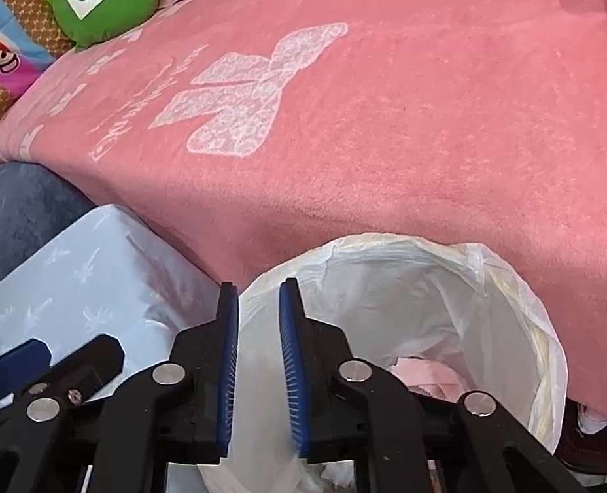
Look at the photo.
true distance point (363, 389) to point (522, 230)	22.7 centimeters
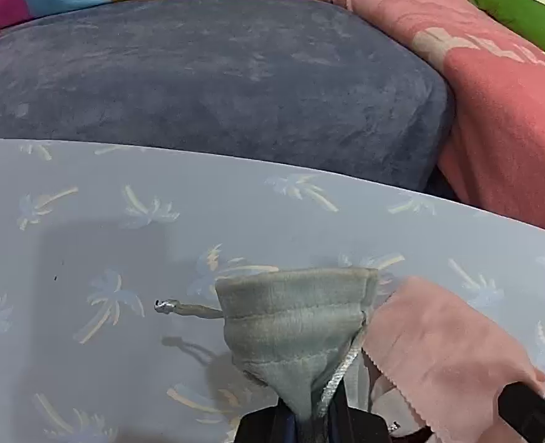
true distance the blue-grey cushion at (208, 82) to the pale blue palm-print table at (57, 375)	34.5 centimeters
